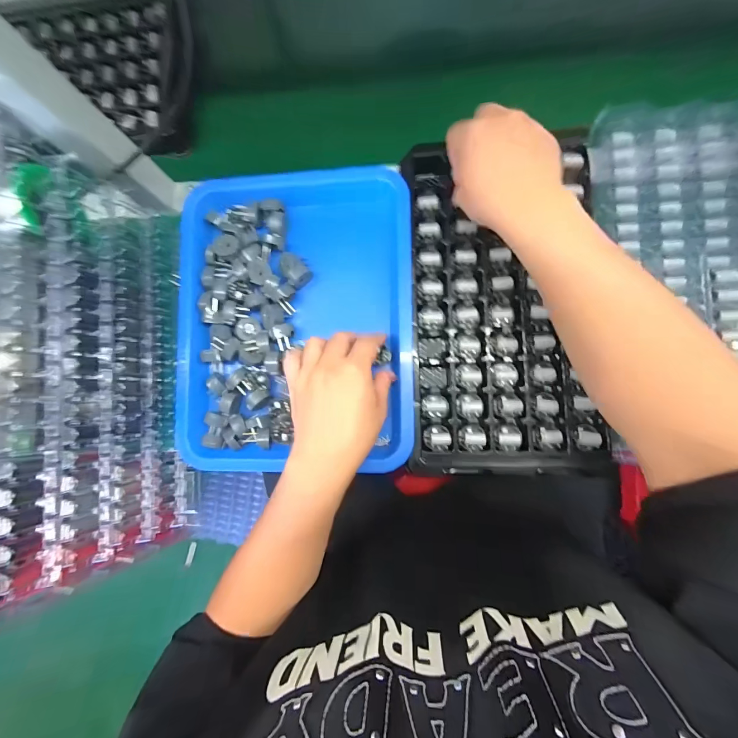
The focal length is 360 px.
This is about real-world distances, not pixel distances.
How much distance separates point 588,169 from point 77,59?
669 mm

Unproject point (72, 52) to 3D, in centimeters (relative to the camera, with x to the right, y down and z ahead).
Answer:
(-40.7, -43.4, 48.9)

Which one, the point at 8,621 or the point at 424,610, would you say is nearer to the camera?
the point at 424,610

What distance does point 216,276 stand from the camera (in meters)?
0.41

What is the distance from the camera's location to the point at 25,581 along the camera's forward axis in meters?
0.26

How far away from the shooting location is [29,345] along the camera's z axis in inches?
11.26

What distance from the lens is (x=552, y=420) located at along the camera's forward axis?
36.5cm

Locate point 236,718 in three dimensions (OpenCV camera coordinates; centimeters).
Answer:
(-9.0, 23.8, 24.2)

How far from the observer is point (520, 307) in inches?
14.74

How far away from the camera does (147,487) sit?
14.15 inches

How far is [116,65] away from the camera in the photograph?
1.542 feet

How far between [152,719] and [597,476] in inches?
17.49

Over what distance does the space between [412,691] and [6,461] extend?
328mm

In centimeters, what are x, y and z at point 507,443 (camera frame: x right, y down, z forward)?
(14.5, 7.8, 37.3)

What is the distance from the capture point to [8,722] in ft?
4.19

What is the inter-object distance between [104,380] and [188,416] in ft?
0.31

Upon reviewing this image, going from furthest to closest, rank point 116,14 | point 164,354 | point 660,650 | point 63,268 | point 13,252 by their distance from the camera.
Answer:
point 116,14
point 164,354
point 63,268
point 13,252
point 660,650

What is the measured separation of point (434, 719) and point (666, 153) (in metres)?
0.55

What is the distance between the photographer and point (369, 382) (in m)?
0.32

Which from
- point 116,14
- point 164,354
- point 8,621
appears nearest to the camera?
point 164,354

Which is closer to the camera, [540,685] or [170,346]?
[540,685]

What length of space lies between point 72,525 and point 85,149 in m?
0.34

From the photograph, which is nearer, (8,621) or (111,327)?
(111,327)
